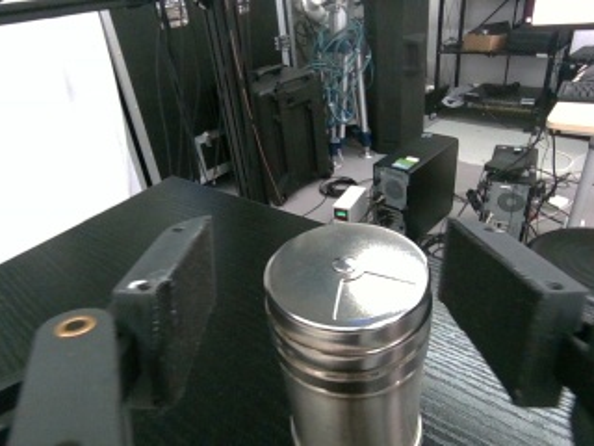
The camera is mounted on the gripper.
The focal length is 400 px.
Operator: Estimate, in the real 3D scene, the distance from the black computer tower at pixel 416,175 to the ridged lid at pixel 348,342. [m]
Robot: 1.545
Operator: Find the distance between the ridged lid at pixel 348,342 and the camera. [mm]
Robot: 87
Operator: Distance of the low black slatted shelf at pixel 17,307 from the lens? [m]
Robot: 0.225
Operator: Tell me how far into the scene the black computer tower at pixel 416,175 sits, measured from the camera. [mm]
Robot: 1551
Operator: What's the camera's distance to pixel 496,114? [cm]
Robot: 263.3
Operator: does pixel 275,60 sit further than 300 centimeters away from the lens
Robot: nope
